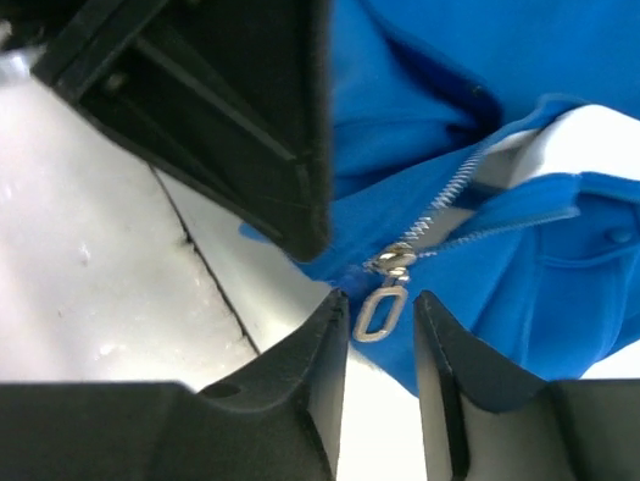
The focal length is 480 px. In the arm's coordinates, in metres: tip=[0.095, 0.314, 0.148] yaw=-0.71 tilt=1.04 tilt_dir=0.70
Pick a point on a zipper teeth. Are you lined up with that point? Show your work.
Zipper teeth: at (448, 199)
Going straight down, the gripper lands at: (363, 303)
Error right in the image ≈ 0.030 m
Error up in the image ≈ 0.037 m
Image right, in the arm's axes = (cos(yaw), sin(yaw)) = (cos(-0.71), sin(-0.71)) = (0.758, -0.652)
Image up, in the arm's axes = (-sin(yaw), cos(yaw)) = (0.652, 0.758)
Move = error right · image right + error up · image up = 0.030 · (0.758, -0.652) + 0.037 · (0.652, 0.758) = (0.047, 0.008) m
New position = tip + move = (0.095, 0.314) + (0.047, 0.008) = (0.142, 0.322) m
Distance to move = √(0.047² + 0.008²) = 0.048 m
Lined up (within 0.02 m)? 0.048 ≥ 0.02, so no
